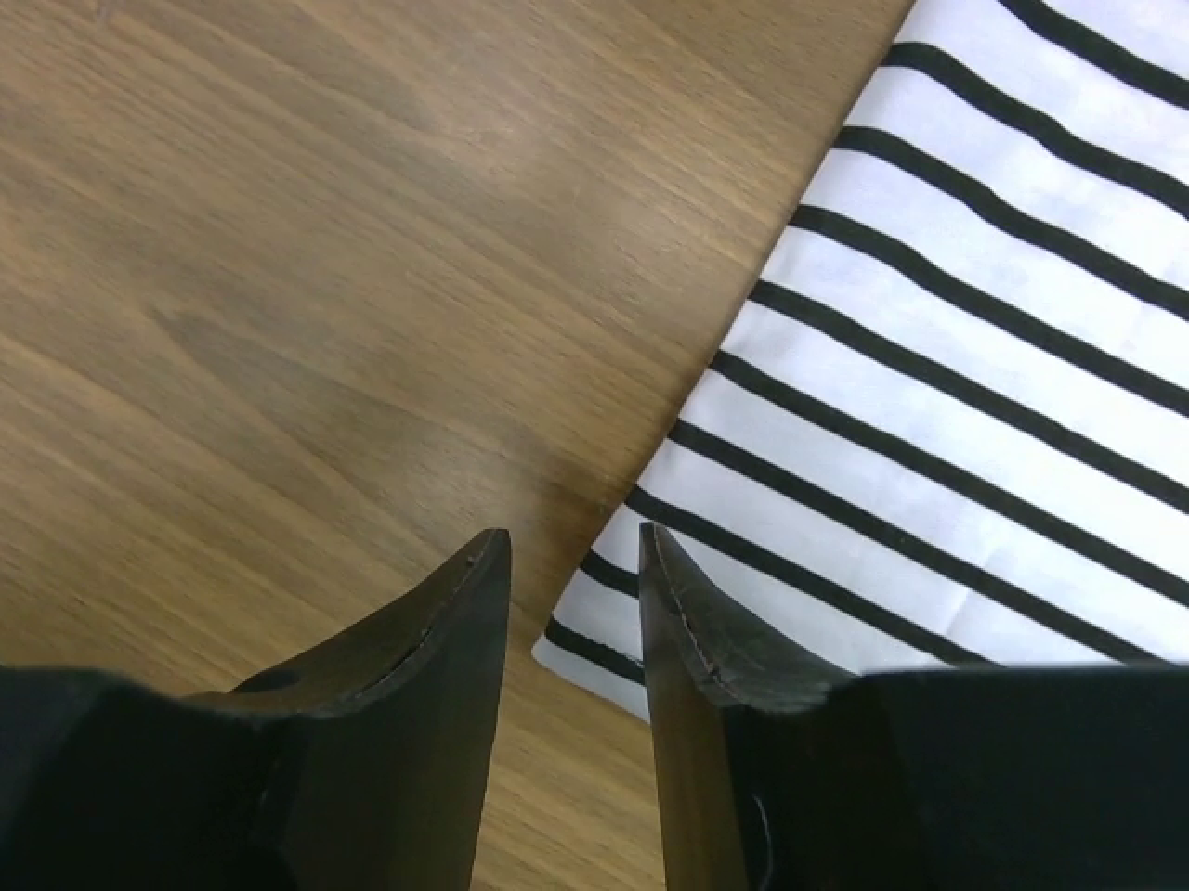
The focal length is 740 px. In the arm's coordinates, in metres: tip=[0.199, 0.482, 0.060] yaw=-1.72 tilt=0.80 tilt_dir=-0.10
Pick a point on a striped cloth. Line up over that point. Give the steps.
Striped cloth: at (922, 459)
Going straight down, the gripper lands at: (583, 521)
Error right in the picture ~ 0.080 m
Error up in the picture ~ 0.014 m
Picture right, in the arm's axes = (cos(yaw), sin(yaw)) = (cos(-1.72), sin(-1.72)) = (-0.149, -0.989)
Picture up, in the arm's axes = (-sin(yaw), cos(yaw)) = (0.989, -0.149)
Move = error right * picture right + error up * picture up = 0.080 * (-0.149, -0.989) + 0.014 * (0.989, -0.149) = (0.002, -0.081) m
New position = tip + move = (0.199, 0.482) + (0.002, -0.081) = (0.201, 0.401) m
Distance to move = sqrt(0.002**2 + (-0.081)**2) = 0.081 m
Already lined up (within 0.02 m)? 0.081 >= 0.02, so no
